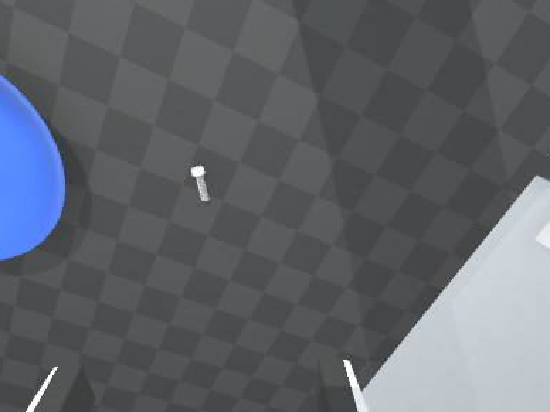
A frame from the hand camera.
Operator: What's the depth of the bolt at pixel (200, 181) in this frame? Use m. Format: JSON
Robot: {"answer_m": 0.356}
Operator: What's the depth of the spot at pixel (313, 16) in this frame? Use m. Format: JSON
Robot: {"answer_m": 0.324}
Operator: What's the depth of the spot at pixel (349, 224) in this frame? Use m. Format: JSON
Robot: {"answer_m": 0.398}
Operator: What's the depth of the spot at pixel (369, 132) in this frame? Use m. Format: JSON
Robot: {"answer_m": 0.364}
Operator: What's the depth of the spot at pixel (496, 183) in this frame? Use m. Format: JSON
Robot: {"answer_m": 0.397}
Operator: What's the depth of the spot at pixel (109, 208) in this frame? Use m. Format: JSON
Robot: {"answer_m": 0.366}
